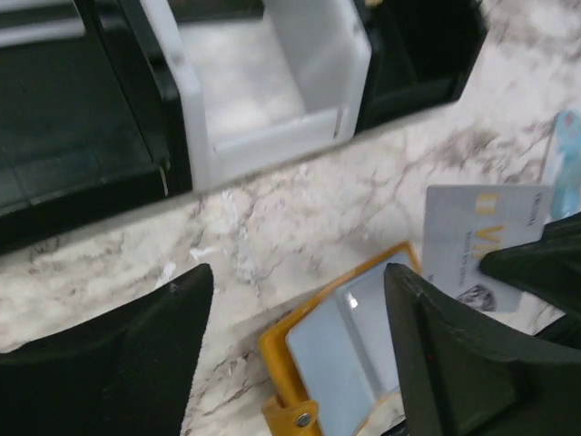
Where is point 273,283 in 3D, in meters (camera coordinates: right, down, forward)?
(-0.011, 0.047, 0.280)

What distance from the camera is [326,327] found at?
11.14 inches

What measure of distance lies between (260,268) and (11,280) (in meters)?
0.141

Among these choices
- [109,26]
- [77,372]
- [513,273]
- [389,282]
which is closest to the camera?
[77,372]

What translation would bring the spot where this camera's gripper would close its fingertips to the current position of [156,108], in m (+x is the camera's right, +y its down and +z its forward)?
(-0.070, -0.075, 0.053)

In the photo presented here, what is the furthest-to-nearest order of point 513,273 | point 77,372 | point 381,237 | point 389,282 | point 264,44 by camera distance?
point 381,237 → point 264,44 → point 513,273 → point 389,282 → point 77,372

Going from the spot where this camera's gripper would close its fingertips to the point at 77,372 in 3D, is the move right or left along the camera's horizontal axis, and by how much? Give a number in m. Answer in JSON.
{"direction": "left", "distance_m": 0.037}

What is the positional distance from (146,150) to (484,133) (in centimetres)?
31.9

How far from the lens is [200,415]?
0.250m

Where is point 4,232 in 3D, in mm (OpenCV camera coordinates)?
(-132, 7, 190)

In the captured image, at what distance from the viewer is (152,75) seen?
188 millimetres

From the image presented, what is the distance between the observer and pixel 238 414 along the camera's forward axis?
259mm

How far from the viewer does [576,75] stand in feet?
1.534

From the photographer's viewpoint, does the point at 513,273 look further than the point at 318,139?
No

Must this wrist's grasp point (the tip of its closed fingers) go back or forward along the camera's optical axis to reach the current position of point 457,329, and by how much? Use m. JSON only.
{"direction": "back", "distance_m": 0.067}

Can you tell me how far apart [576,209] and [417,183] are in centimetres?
21.6

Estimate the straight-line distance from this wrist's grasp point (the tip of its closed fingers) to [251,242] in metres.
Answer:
0.131

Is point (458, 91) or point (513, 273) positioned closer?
point (513, 273)

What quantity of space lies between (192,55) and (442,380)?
0.860 ft

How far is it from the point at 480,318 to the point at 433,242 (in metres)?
0.106

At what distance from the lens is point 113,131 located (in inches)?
9.84

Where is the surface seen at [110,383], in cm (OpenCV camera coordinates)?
(-3.3, 3.1, 7.5)

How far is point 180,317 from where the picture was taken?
0.111m

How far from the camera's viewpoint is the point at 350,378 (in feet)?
0.950

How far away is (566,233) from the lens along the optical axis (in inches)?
6.89

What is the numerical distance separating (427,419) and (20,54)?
0.901 feet
